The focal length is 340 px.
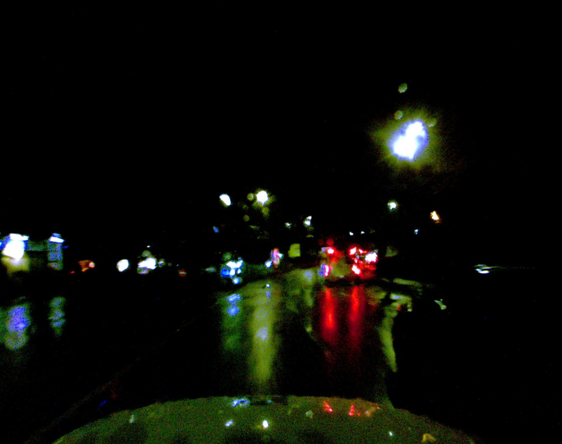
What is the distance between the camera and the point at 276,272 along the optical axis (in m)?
76.5

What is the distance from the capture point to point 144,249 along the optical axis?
37.9 meters

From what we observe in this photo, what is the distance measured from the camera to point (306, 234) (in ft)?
252

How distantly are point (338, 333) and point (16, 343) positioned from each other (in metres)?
6.81

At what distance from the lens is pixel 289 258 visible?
7705 centimetres

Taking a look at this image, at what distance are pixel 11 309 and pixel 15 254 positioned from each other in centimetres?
3187

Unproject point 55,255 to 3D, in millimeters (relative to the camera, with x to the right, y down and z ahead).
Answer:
(-29979, 4311, 42650)

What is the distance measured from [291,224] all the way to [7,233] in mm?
52092

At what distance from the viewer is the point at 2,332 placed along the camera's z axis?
283 inches

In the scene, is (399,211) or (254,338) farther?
(399,211)

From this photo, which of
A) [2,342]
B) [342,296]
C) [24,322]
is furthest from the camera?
[342,296]

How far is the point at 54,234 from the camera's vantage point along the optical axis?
974 inches

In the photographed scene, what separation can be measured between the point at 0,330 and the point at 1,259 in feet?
117

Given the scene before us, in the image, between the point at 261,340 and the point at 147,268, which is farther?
the point at 147,268

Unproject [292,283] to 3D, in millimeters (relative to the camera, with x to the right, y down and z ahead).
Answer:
(2759, 13979, 76187)

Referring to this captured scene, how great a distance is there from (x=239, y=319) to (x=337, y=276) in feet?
66.0

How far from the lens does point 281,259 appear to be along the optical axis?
76727 mm

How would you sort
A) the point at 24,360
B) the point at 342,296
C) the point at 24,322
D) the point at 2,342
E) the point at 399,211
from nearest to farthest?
1. the point at 24,360
2. the point at 2,342
3. the point at 24,322
4. the point at 399,211
5. the point at 342,296

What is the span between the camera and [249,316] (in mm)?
10075

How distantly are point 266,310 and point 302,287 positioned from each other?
215 ft

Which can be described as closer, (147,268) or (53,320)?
(53,320)

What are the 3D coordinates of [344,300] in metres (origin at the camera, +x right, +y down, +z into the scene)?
(5.27, 6.43, 27.81)

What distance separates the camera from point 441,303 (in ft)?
13.1
